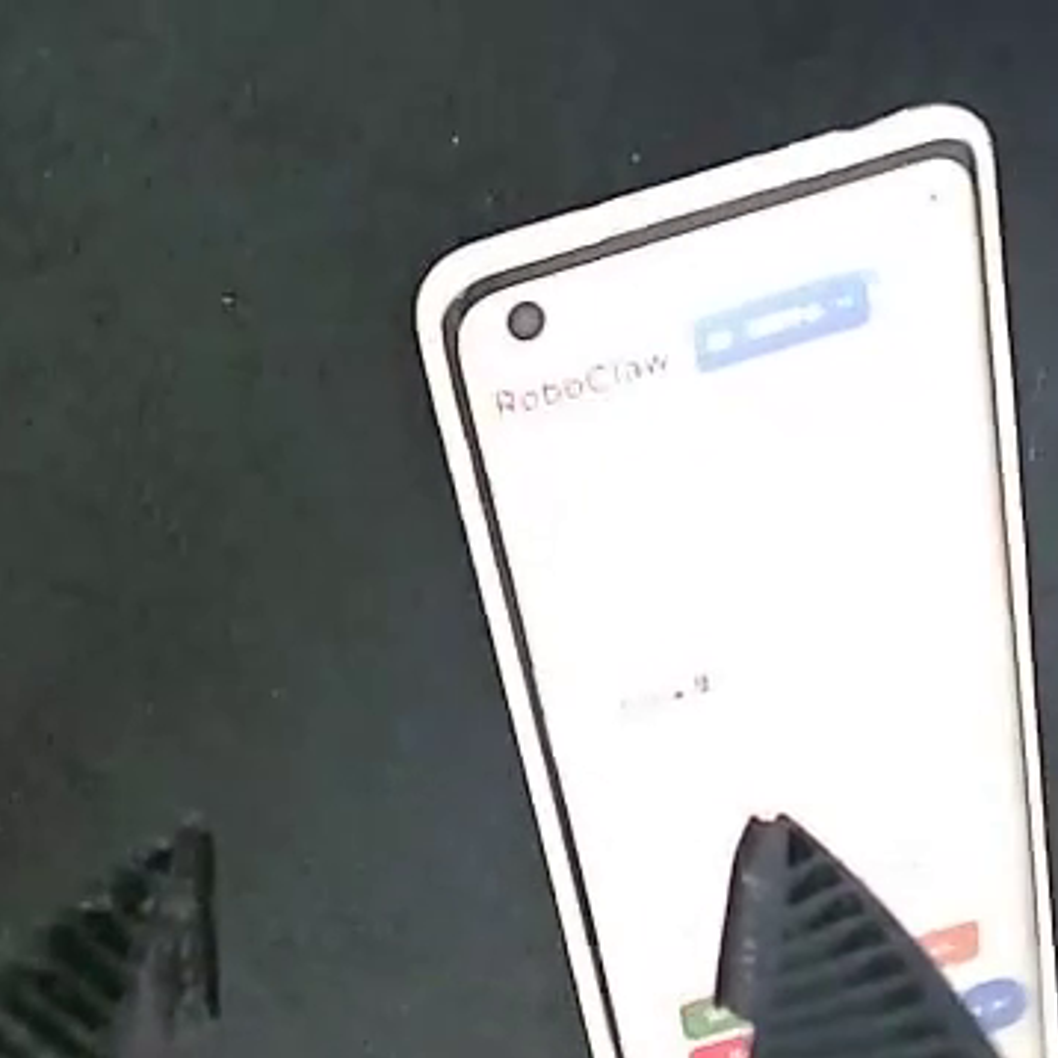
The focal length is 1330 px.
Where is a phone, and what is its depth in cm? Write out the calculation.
Position in the image: (766, 636)
Edge pixels: (506, 703), (1033, 667)
Size in pixels = sqrt((1033 - 506)^2 + (703 - 667)^2) = 528 px
Physical size: about 7.5 cm
Depth = focal length * physical size / size in pixels = 1330 * 7.5 / 528 = 18.9 cm
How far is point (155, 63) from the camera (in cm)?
15.7
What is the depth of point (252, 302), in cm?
16.8
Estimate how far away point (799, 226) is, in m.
0.166
